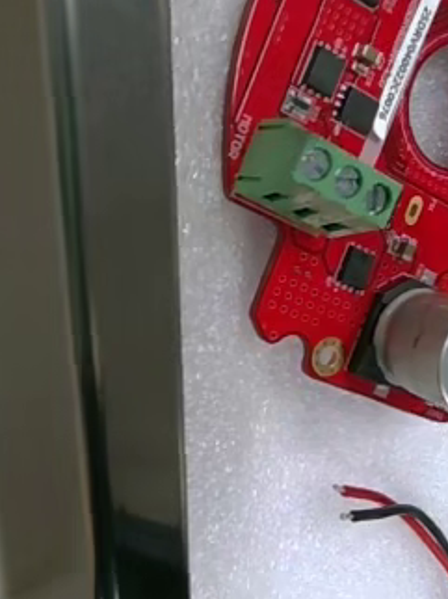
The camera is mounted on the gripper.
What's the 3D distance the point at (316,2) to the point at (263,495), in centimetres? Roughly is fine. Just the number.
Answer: 8
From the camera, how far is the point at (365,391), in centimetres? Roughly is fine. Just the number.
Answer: 13
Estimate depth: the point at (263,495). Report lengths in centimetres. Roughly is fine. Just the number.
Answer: 13
